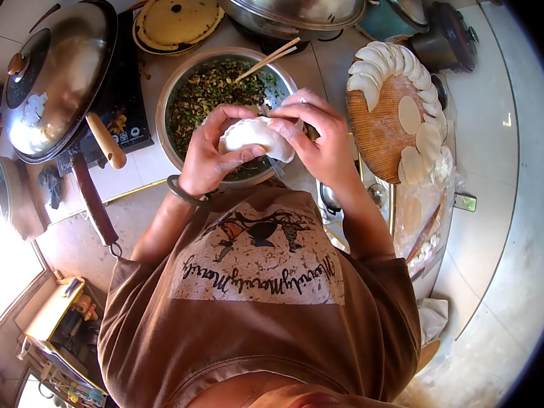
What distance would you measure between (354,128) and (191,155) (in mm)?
362

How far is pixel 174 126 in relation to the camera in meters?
0.397

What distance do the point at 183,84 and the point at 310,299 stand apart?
465 millimetres

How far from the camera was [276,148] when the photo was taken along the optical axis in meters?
0.245

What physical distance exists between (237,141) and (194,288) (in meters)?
0.171

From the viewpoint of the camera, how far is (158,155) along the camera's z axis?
0.468 metres

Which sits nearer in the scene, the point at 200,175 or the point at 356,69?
the point at 200,175

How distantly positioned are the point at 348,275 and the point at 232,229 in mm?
153

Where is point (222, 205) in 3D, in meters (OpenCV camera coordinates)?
(-0.084, 0.003, 0.352)

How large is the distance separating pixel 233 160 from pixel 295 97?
10.5 centimetres

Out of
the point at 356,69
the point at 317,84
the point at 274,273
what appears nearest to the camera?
the point at 274,273

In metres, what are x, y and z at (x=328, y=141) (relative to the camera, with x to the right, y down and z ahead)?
(0.062, -0.067, 0.213)

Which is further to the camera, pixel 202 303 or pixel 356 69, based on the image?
pixel 356 69

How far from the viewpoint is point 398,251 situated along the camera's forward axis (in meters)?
0.787

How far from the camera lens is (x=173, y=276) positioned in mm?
195

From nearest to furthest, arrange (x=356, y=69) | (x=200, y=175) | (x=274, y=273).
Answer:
1. (x=274, y=273)
2. (x=200, y=175)
3. (x=356, y=69)

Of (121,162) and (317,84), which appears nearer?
(121,162)

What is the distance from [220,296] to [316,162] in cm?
17.4

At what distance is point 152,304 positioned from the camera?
0.576 feet

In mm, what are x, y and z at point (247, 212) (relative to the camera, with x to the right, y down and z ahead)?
(-37, 13, 316)

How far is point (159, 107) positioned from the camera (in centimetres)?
34.7

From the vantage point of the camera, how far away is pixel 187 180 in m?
0.244

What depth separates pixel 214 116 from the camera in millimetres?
228
